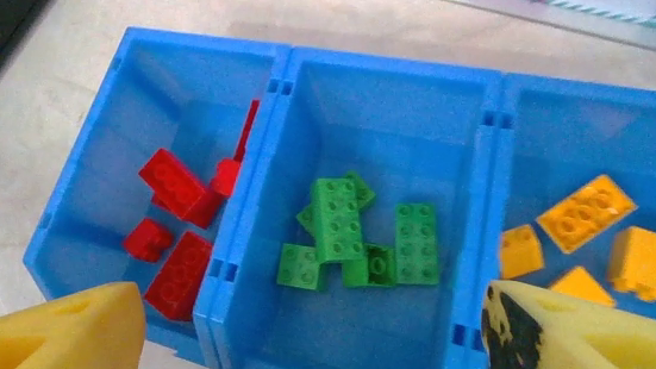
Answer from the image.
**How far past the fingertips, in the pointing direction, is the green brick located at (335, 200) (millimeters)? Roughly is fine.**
235

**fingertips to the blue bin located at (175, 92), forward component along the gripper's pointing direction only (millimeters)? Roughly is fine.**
365

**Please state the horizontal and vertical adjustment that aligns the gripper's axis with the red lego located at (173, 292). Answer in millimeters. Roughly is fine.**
107 left and 208 down

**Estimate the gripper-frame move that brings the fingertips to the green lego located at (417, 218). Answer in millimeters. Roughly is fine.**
89 right, 159 down and 241 forward

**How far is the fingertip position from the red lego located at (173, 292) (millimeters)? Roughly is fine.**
314

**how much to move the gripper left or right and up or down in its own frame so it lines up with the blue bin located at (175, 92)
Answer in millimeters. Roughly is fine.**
131 left and 99 down

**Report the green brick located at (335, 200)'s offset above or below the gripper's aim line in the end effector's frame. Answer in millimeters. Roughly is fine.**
138 down

